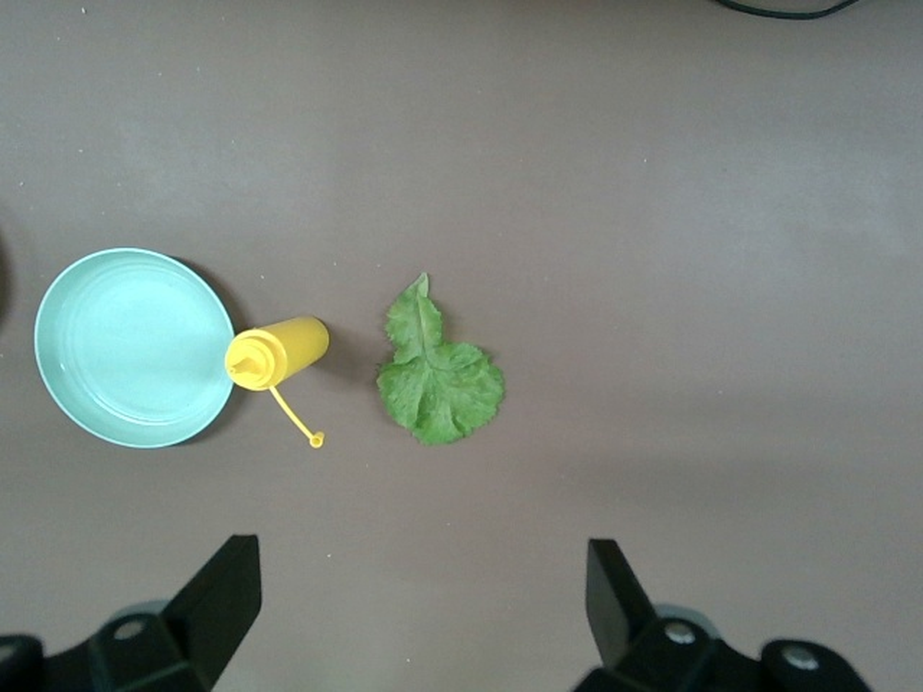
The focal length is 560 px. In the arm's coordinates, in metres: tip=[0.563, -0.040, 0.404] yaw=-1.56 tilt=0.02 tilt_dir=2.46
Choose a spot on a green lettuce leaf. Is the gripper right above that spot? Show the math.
Green lettuce leaf: at (437, 378)
Where the gripper would land: (455, 357)
Error right in the image ≈ -0.018 m
Error up in the image ≈ -0.022 m
Image right, in the arm's axes = (cos(yaw), sin(yaw)) = (cos(-1.56), sin(-1.56)) = (0.011, -1.000)
Image up, in the arm's axes = (-sin(yaw), cos(yaw)) = (1.000, 0.011)
Move = error right × image right + error up × image up = -0.018 × (0.011, -1.000) + (-0.022) × (1.000, 0.011) = (-0.022, 0.018) m
Target = tip + move = (0.563, -0.040) + (-0.022, 0.018) = (0.541, -0.022) m
Distance to move = √((-0.022)² + 0.018²) = 0.028 m
Lined up (within 0.02 m)? 0.028 ≥ 0.02, so no
